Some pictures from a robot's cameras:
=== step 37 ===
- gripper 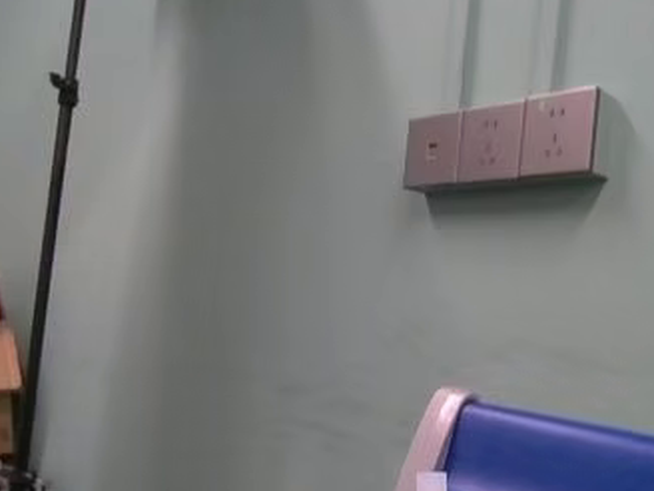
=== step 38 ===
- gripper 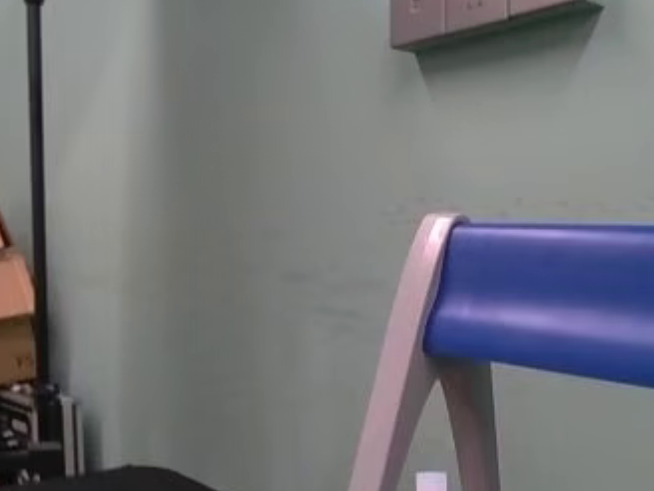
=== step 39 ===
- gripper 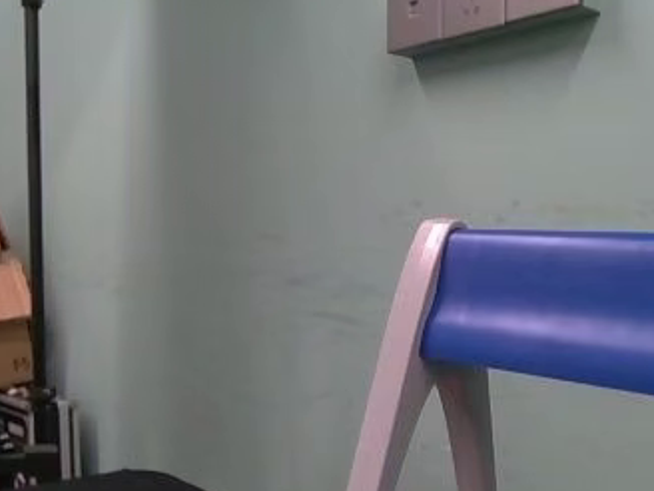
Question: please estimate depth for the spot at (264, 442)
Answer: Roughly 1214 mm.

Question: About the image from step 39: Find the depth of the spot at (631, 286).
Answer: Roughly 316 mm.

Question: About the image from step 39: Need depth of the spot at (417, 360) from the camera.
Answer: Roughly 385 mm.

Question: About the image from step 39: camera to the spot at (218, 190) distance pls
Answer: Roughly 1309 mm.

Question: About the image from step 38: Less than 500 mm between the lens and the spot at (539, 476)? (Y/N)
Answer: N.

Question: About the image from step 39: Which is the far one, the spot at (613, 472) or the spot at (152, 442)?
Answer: The spot at (152, 442).

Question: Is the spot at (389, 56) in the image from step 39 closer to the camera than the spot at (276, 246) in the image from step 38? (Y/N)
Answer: Y.

